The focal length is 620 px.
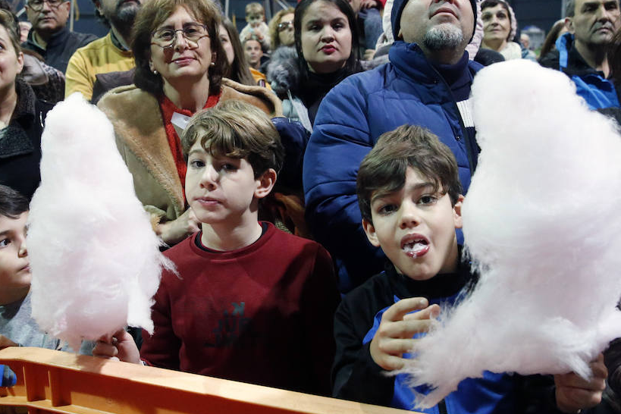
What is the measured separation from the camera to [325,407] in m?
0.98

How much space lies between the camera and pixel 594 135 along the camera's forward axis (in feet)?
2.91

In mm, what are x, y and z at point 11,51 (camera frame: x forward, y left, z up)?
(2158, 1096, 571)

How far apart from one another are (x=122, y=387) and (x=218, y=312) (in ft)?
1.44

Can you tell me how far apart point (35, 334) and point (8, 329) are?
7 cm

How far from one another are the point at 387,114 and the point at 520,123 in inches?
38.1

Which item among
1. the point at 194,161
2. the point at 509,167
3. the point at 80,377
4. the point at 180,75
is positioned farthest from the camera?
the point at 180,75

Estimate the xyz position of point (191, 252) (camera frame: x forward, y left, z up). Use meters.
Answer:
(1.62, 0.32, -0.12)

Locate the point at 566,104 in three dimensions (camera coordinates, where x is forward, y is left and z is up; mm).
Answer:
(866, -341, 139)

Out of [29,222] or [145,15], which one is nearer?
[29,222]

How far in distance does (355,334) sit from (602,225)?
584 mm

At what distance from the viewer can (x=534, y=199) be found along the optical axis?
33.4 inches

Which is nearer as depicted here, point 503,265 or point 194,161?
point 503,265

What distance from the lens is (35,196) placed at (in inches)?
46.4

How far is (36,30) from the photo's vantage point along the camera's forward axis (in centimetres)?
350

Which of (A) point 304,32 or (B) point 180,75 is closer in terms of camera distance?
(B) point 180,75

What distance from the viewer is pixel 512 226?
0.85 meters

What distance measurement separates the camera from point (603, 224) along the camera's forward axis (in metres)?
0.87

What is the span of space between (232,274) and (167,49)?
2.76 ft

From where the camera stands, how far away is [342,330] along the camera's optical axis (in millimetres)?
1325

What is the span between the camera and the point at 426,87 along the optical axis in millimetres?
1856

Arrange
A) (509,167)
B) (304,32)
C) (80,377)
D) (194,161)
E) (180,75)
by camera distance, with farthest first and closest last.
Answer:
(304,32), (180,75), (194,161), (80,377), (509,167)

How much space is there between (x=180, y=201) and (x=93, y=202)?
87 cm
